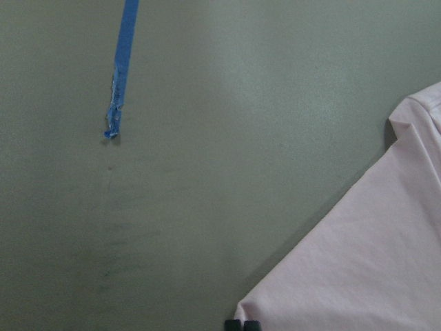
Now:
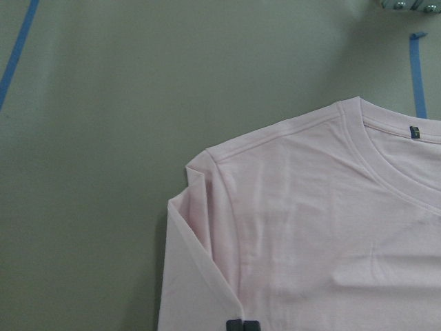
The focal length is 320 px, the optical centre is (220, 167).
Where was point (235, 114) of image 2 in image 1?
[419, 59]
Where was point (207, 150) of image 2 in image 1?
[412, 98]
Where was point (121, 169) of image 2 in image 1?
[309, 122]
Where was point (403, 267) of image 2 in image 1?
out of view
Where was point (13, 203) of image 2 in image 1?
[177, 169]
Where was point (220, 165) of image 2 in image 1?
[432, 115]
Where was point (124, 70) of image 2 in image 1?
[277, 10]
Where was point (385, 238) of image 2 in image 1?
out of view
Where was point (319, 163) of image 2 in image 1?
out of view
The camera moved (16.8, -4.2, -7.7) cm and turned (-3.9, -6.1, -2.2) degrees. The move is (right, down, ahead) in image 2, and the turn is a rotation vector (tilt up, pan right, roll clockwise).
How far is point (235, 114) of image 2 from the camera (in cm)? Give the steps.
Match in image 1: (419, 59)
Lens distortion: small
With the camera's turn undone = (419, 59) rotated by (3.9, 6.1, 2.2) degrees = (481, 34)
Disparity in x = 481 - 235 = 246 px
Pixels from centre = 481 - 220 = 261 px
Depth = (focal length * move right - pixels from centre * move ahead) / disparity = (320 * 16.8 - 261 * (-7.7)) / 246 = (5376 - (-2009.7)) / 246 = 7385.7 / 246 = 30.0 cm
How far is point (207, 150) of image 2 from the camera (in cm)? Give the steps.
Match in image 1: (412, 98)
Lens distortion: small
With the camera's turn undone = (412, 98) rotated by (3.9, 6.1, 2.2) degrees = (469, 77)
Disparity in x = 469 - 207 = 262 px
Pixels from centre = 469 - 220 = 249 px
Depth = (focal length * move right - pixels from centre * move ahead) / disparity = (320 * 16.8 - 249 * (-7.7)) / 262 = (5376 - (-1917.3)) / 262 = 7293.3 / 262 = 27.8 cm
